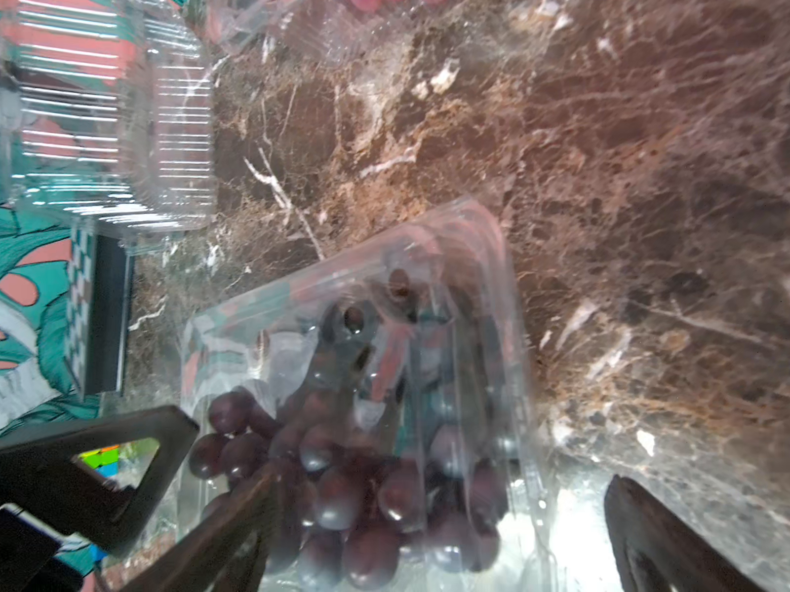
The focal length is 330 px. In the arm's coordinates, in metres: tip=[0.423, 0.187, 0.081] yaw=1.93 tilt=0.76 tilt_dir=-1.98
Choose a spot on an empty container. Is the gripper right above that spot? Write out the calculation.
Empty container: at (111, 117)
Going straight down, the gripper lands at: (521, 431)
Offset right in the image ≈ -0.227 m
Offset up in the image ≈ 0.161 m
Image right, in the arm's axes = (cos(yaw), sin(yaw)) = (cos(1.93), sin(1.93)) = (-0.352, 0.936)
Image up, in the arm's axes = (-sin(yaw), cos(yaw)) = (-0.936, -0.352)
Move = offset right · image right + offset up · image up = -0.227 · (-0.352, 0.936) + 0.161 · (-0.936, -0.352) = (-0.071, -0.269) m
New position = tip + move = (0.423, 0.187) + (-0.071, -0.269) = (0.352, -0.082) m
Length of the move = √((-0.071)² + (-0.269)²) = 0.278 m
Lined up (within 0.02 m)? 0.278 ≥ 0.02, so no
